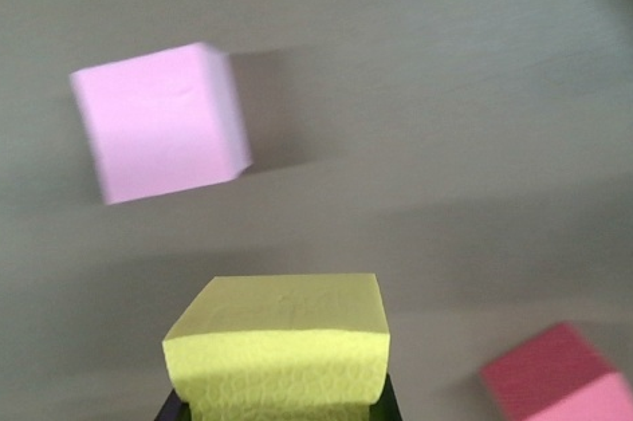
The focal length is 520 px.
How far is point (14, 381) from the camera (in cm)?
32.6
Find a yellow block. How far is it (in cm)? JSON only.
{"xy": [278, 357], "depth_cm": 13.4}
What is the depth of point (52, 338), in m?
0.319
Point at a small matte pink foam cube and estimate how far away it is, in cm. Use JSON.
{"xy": [566, 404], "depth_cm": 26.1}
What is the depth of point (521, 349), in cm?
31.4
